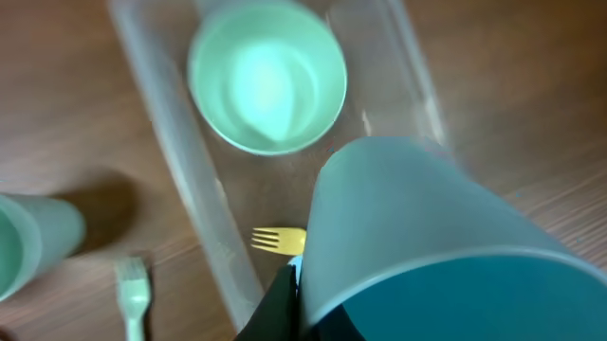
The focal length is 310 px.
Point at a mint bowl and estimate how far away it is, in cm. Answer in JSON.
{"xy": [266, 76], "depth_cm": 28.4}
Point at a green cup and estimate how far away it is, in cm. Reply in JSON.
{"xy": [33, 248], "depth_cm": 19.7}
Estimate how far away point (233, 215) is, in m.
0.295
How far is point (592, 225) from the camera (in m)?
0.363
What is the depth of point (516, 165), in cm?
34.8
